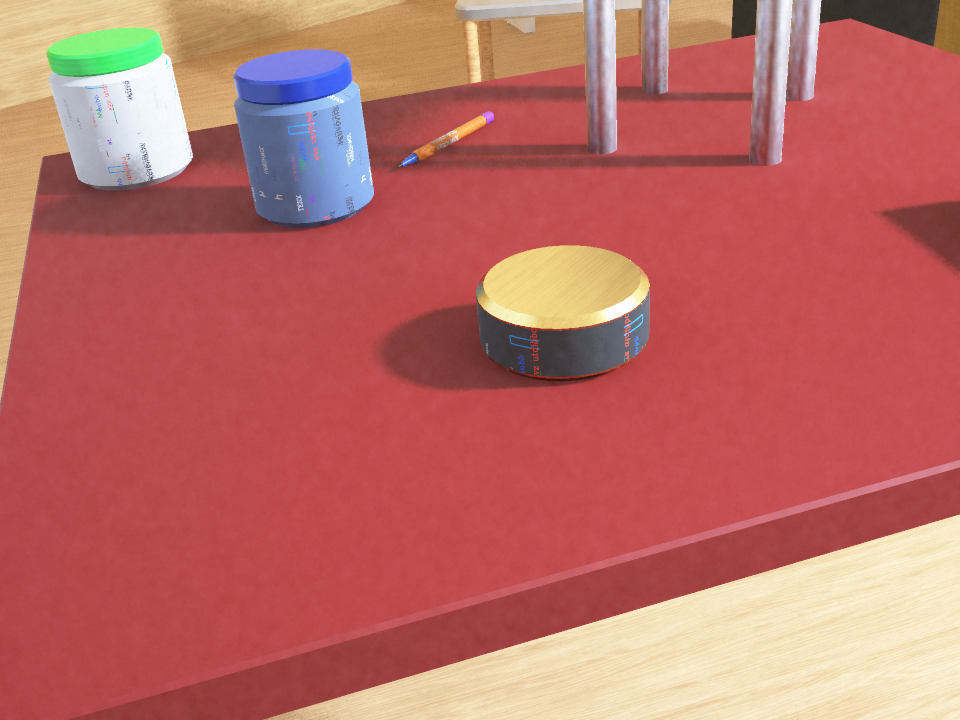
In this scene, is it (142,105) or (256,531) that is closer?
(256,531)

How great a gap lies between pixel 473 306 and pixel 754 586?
859 mm

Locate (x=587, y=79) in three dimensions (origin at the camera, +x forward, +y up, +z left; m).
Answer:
(0.731, 0.196, -0.075)

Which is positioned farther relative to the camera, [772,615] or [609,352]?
[772,615]

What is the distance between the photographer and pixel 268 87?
0.633 metres

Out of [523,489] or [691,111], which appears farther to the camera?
[691,111]

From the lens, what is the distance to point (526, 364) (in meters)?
0.494

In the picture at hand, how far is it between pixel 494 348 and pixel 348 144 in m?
0.225

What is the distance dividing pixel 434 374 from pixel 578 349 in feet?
0.245

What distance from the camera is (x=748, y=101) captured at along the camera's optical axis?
82.7cm

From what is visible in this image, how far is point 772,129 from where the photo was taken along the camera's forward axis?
2.282 ft

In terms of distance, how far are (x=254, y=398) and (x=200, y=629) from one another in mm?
153

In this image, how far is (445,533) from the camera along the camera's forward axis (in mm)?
410

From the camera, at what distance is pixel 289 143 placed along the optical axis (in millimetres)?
646

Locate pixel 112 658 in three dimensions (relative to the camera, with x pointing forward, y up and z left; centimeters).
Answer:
(36.7, -10.5, 12.9)

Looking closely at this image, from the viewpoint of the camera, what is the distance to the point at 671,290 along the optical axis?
1.860ft

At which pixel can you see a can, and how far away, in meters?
(563,312), 0.483 meters

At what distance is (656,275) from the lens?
22.97 inches
